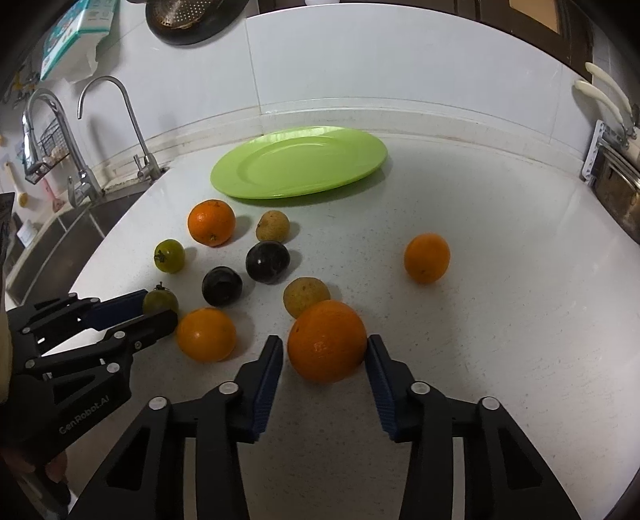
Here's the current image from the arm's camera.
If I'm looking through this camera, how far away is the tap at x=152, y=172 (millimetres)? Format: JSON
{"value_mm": 366}
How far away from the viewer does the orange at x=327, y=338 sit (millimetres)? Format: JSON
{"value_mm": 103}
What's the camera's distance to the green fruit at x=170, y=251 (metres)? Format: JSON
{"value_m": 0.173}
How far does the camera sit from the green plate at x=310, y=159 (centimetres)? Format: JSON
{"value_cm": 28.9}
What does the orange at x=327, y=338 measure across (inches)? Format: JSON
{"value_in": 1.4}
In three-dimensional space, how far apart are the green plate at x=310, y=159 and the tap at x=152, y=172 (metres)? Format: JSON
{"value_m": 0.332}
